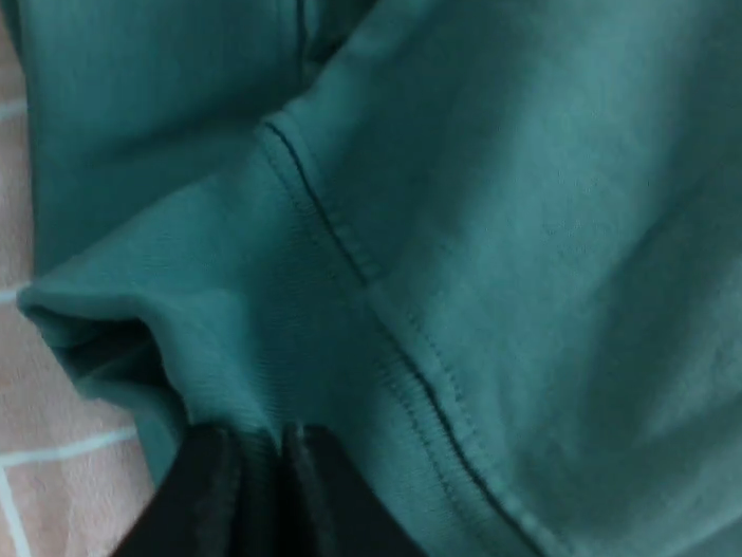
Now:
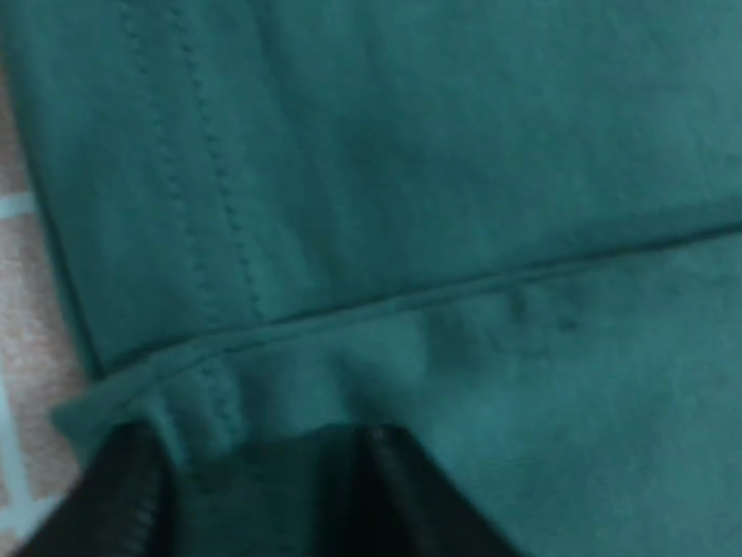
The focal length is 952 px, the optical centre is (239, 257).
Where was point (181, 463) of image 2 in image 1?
moved
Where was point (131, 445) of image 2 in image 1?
on the gripper
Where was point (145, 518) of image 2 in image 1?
on the gripper
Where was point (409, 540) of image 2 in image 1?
on the gripper
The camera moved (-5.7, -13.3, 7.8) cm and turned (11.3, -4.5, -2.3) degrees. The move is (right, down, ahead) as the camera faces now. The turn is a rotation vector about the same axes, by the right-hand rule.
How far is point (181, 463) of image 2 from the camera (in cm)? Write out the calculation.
Same point in image 1: it moved, so can't triangulate
Estimated depth ≈ 11.6 cm
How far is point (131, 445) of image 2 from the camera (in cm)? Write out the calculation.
Same point in image 1: it moves with the camera, so can't triangulate
Estimated depth ≈ 10.7 cm
